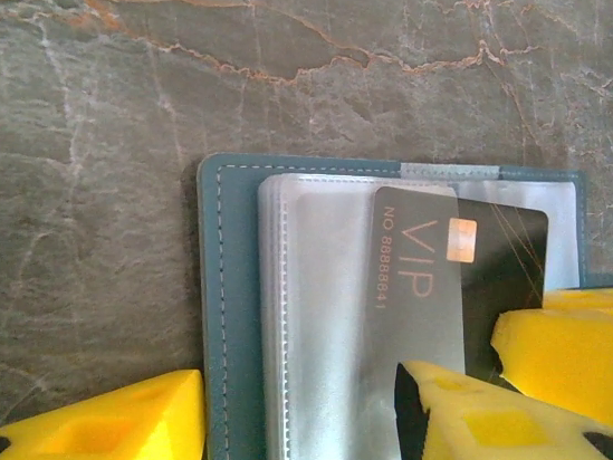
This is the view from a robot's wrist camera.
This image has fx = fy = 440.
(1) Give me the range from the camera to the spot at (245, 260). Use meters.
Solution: 0.096 meters.
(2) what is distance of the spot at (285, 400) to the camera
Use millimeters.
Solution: 95 millimeters.
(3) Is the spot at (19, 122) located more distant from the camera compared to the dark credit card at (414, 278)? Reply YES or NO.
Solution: NO.
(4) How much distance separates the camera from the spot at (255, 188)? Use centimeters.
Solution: 9.8 centimeters.
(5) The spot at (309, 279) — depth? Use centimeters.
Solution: 9.7 centimeters.
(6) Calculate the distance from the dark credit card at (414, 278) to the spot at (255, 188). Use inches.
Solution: 1.8 inches.
